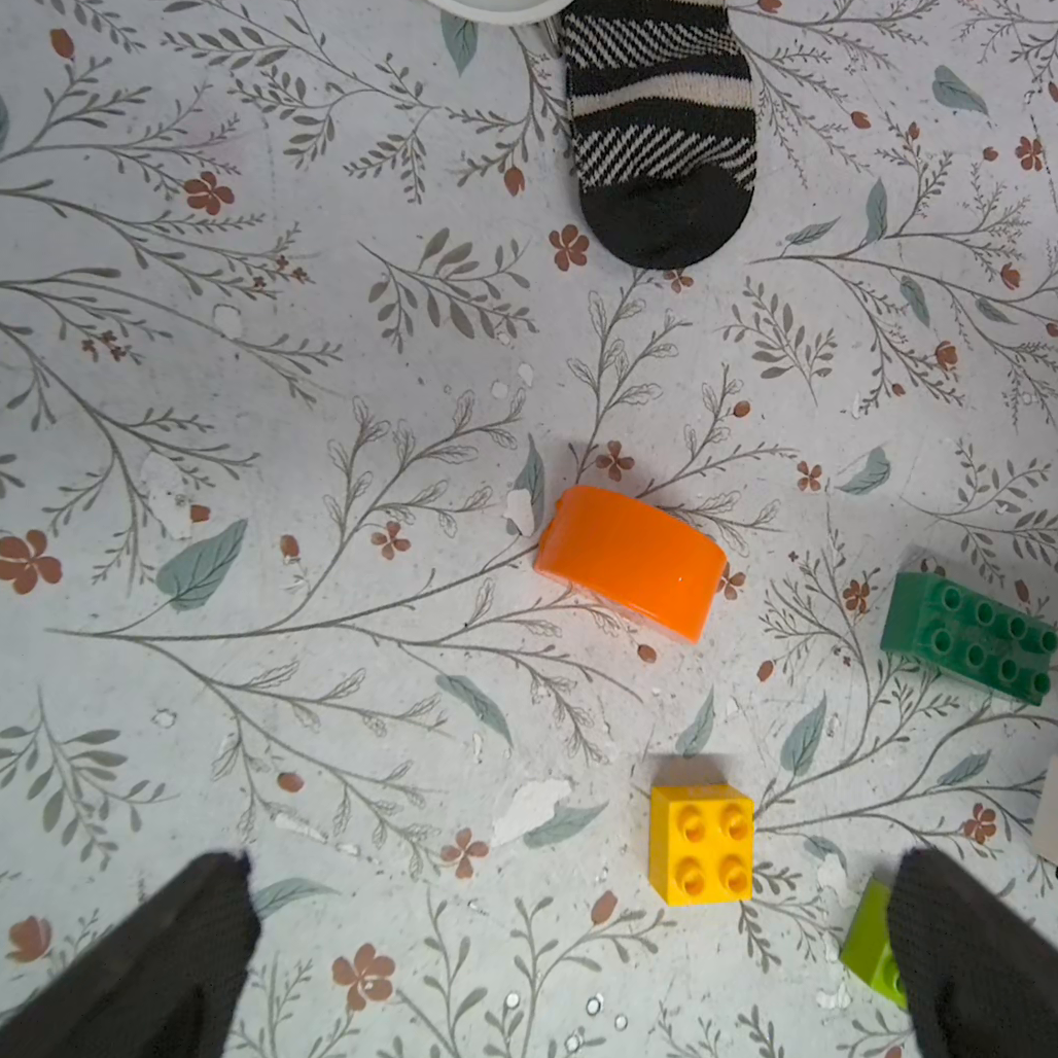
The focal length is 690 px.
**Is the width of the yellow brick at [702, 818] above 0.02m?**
yes

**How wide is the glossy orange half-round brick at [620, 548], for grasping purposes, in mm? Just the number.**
32

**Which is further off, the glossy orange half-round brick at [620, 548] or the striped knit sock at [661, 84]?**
striped knit sock

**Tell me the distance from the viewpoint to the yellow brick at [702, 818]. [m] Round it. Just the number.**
0.24

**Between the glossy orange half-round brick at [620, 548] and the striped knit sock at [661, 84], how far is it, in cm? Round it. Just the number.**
17

